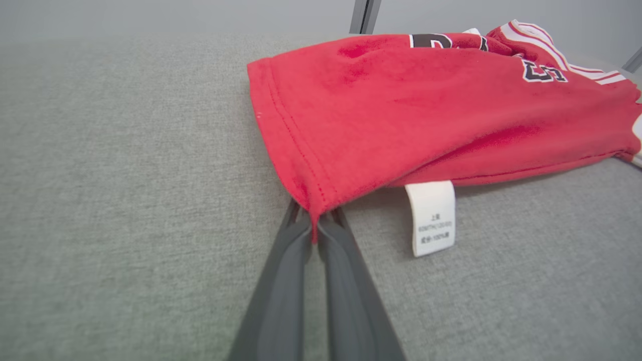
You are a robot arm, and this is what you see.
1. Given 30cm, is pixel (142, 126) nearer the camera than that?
yes
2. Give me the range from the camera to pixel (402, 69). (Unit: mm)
~181mm
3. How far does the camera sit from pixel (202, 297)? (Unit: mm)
~95mm
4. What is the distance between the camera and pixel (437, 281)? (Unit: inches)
~4.3in
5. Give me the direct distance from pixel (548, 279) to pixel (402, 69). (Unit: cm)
~15.3cm
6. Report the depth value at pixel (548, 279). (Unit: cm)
~11.5cm
